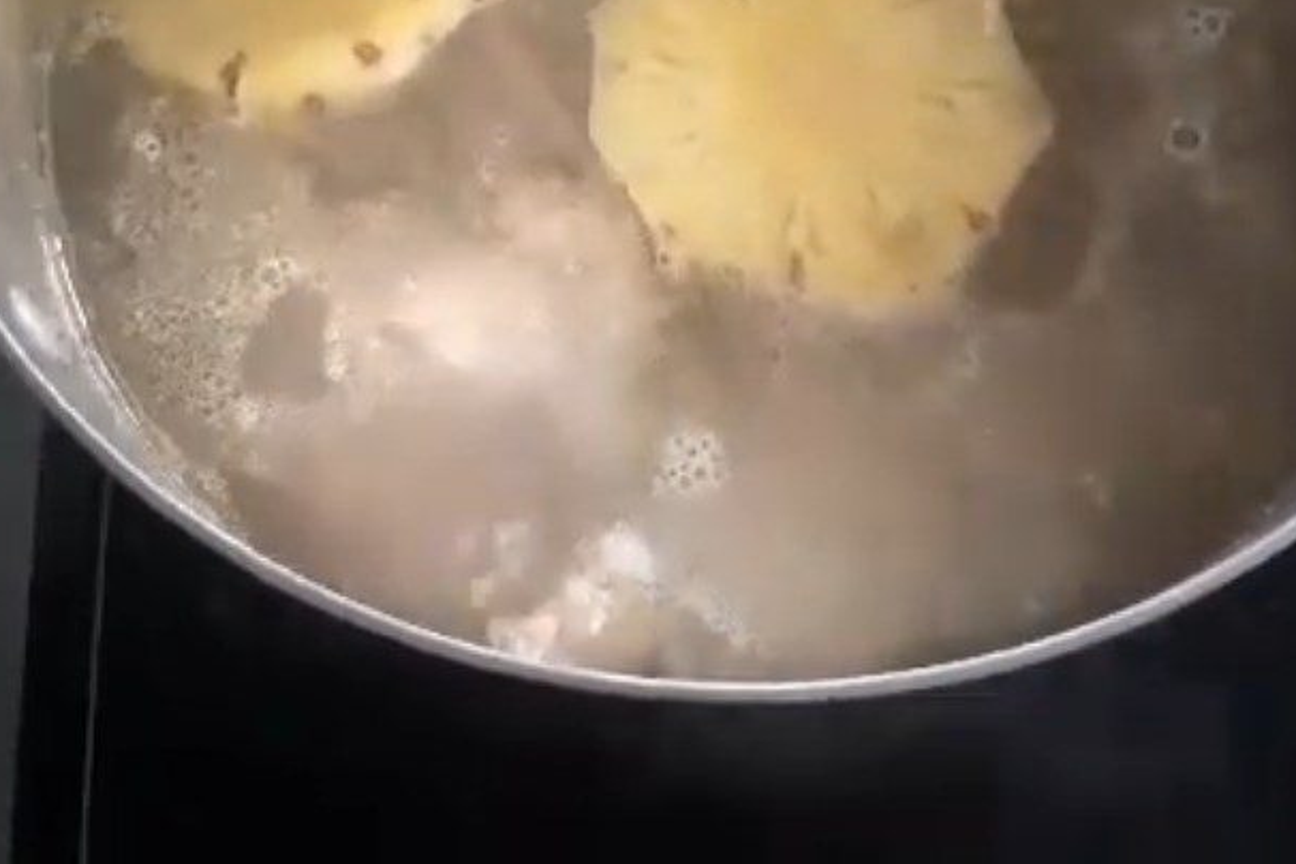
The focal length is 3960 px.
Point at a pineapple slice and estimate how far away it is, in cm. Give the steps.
Position in the image: (813, 97)
Endpoints: (604, 3), (1010, 195)
Size in the image = √((1010 - 604)² + (195 - 3)²) = 449 px
Physical size ≈ 8.5 cm
Distance = focal length · physical size / size in the image = 3960 · 8.5 / 449 = 75.0 cm
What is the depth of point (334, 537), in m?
0.72
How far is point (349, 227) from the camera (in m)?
0.75
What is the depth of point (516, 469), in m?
0.73
